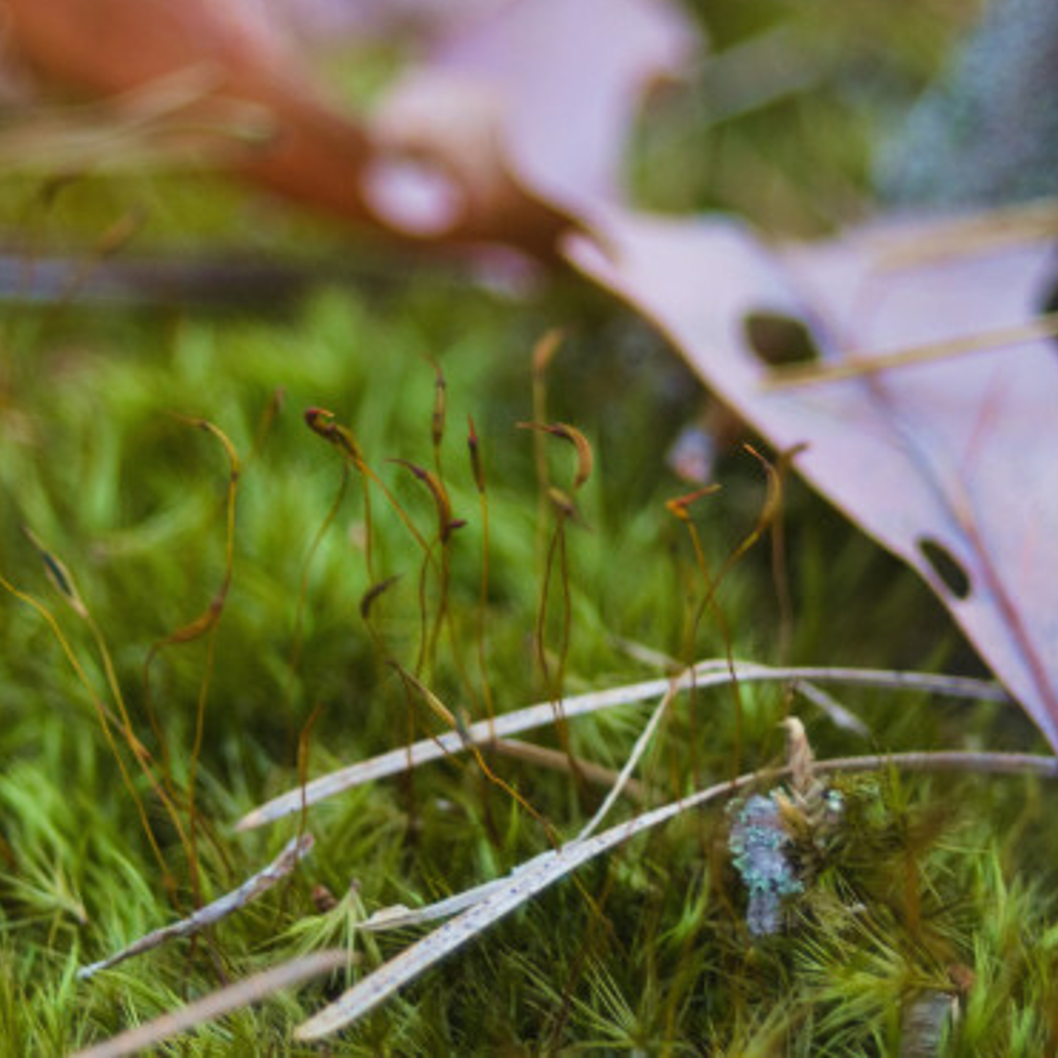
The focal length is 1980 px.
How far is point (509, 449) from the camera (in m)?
0.12
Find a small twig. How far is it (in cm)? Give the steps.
Pixel: (215, 905)
Edges: (81, 976), (312, 848)
Apparent size = √((312 − 81)² + (976 − 848)²) = 264 px
Real size ≈ 1.2 cm
Distance from the camera = focal length × real size / apparent size = 1980 × 1.2 / 264 = 9.0 cm
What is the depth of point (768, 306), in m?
0.12
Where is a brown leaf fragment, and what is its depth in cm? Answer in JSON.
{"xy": [916, 449], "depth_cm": 11.2}
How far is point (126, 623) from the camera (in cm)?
11.1
